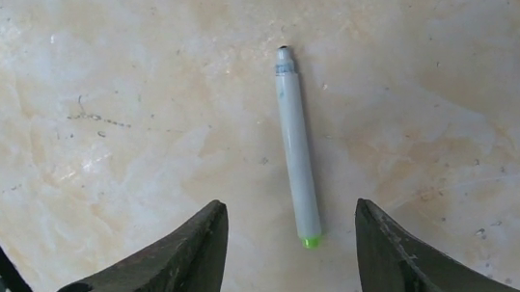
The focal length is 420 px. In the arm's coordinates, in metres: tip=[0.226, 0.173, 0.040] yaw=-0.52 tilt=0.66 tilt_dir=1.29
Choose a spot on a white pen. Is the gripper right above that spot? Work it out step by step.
White pen: at (289, 100)
Where the gripper would land: (304, 185)
Gap right in the picture ≈ -0.006 m
Gap up in the picture ≈ 0.035 m
Picture right, in the arm's axes = (cos(yaw), sin(yaw)) = (cos(-0.52), sin(-0.52)) = (0.868, -0.497)
Picture up, in the arm's axes = (-sin(yaw), cos(yaw)) = (0.497, 0.868)
Move = gap right × picture right + gap up × picture up = -0.006 × (0.868, -0.497) + 0.035 × (0.497, 0.868) = (0.012, 0.033) m
Target = tip + move = (0.226, 0.173) + (0.012, 0.033) = (0.238, 0.206) m
Length of the move = √(0.012² + 0.033²) = 0.035 m
Lined up (within 0.02 m)? 0.035 ≥ 0.02, so no
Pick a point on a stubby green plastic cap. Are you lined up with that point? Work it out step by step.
Stubby green plastic cap: at (310, 242)
Where the gripper would land: (304, 185)
Gap right in the picture ≈ 0.003 m
Gap up in the picture ≈ -0.024 m
Picture right, in the arm's axes = (cos(yaw), sin(yaw)) = (cos(-0.52), sin(-0.52)) = (0.868, -0.497)
Picture up, in the arm's axes = (-sin(yaw), cos(yaw)) = (0.497, 0.868)
Move = gap right × picture right + gap up × picture up = 0.003 × (0.868, -0.497) + (-0.024) × (0.497, 0.868) = (-0.009, -0.022) m
Target = tip + move = (0.226, 0.173) + (-0.009, -0.022) = (0.217, 0.151) m
Length of the move = √((-0.009)² + (-0.022)²) = 0.024 m
Lined up (within 0.02 m)? 0.024 ≥ 0.02, so no
